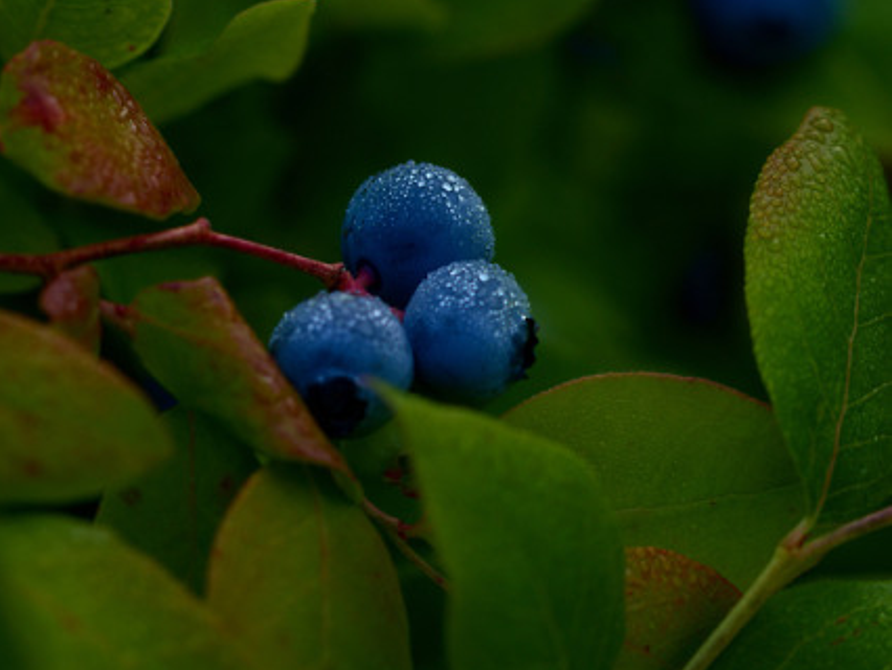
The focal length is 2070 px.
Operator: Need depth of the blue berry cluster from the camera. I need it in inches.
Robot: Around 5.3 inches
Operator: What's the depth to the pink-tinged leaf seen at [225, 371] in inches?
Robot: Around 4.8 inches
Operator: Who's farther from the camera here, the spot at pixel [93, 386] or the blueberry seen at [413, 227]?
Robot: The blueberry seen at [413, 227]
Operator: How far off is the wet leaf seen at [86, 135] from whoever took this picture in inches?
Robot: Around 4.9 inches
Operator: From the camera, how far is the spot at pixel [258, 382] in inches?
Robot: Around 4.7 inches
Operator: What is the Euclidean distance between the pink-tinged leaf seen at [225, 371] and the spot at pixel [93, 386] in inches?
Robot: Around 0.5 inches
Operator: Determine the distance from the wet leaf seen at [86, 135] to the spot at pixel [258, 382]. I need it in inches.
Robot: Around 0.7 inches
